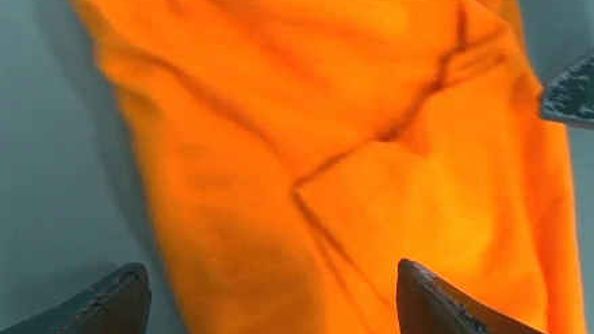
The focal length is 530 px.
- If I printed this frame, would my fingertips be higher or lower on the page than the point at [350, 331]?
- higher
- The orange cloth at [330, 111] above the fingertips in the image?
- yes
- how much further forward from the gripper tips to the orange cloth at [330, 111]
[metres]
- 0.046 metres
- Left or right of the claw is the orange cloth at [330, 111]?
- right
